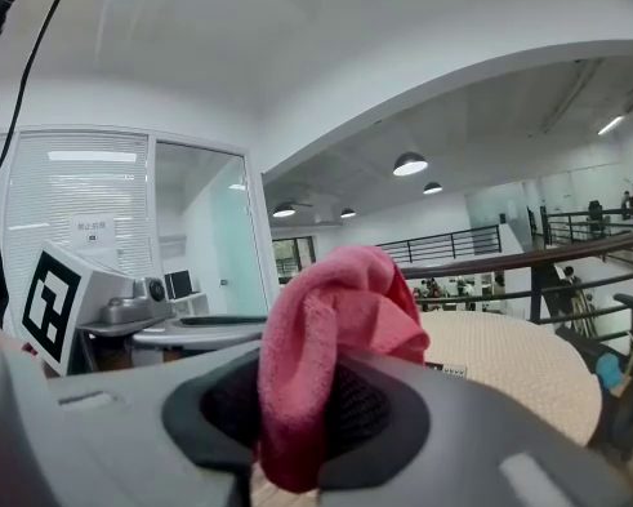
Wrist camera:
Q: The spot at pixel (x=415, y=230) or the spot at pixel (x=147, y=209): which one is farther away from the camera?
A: spot at pixel (x=415, y=230)
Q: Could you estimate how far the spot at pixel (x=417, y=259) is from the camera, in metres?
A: 7.23
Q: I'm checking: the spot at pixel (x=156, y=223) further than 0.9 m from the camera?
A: yes
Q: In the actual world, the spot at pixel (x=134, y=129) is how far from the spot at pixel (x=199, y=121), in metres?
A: 0.66
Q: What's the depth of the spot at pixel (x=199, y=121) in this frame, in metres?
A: 1.55
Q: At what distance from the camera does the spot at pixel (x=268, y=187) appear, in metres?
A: 5.58
